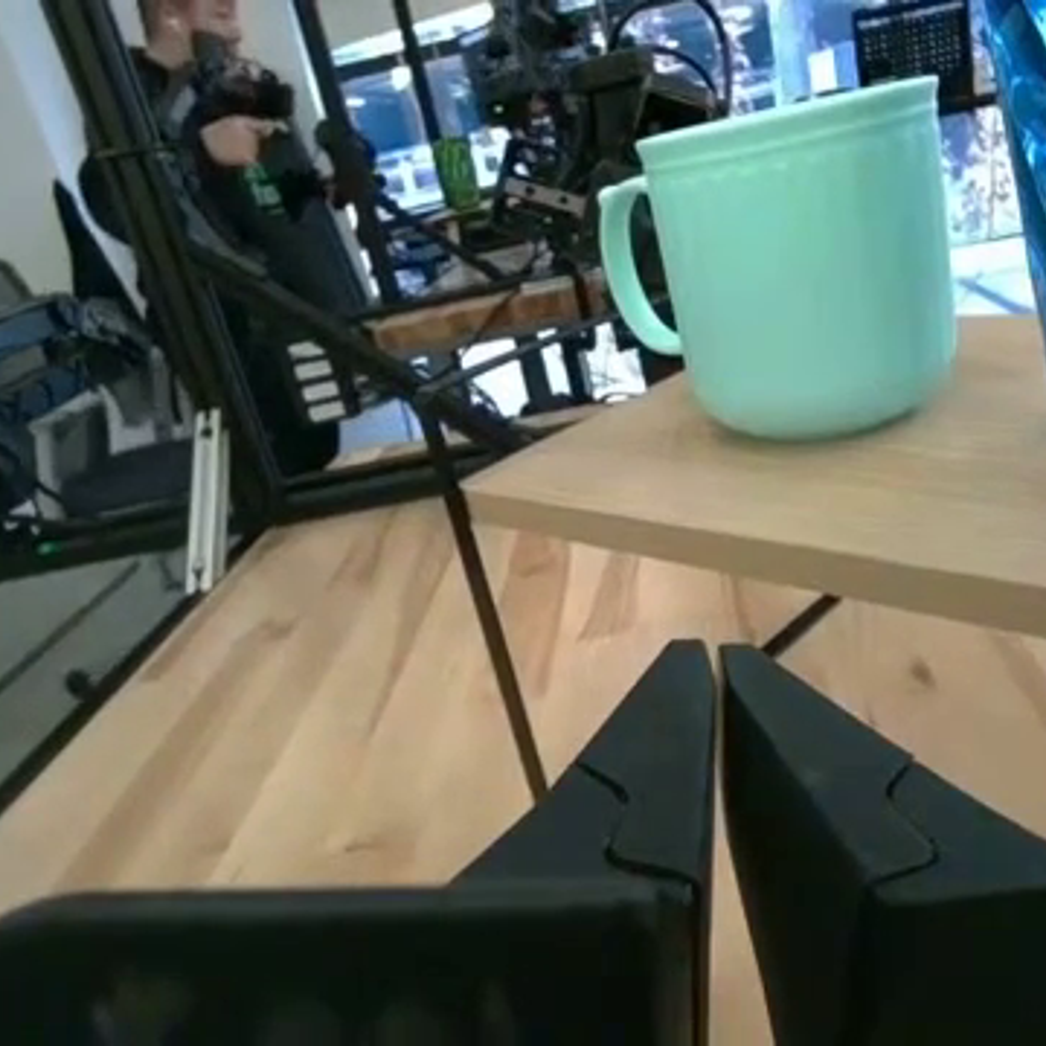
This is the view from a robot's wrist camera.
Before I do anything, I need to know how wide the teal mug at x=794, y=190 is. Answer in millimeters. 86
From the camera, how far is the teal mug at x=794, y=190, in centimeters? 23
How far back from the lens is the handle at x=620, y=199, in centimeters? 32
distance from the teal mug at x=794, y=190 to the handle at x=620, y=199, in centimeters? 10
